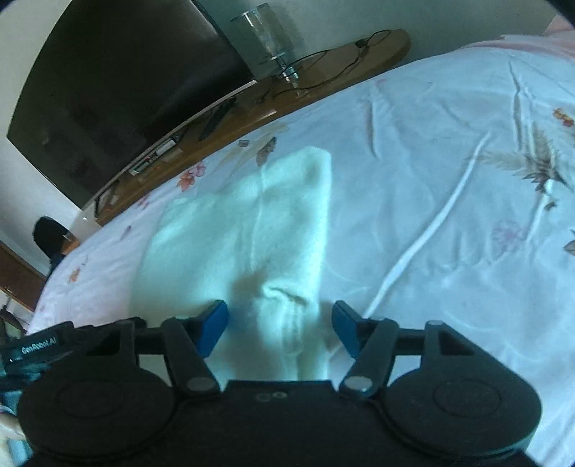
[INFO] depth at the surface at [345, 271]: 173mm
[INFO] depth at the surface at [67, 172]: 969mm
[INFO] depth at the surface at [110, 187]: 1201mm
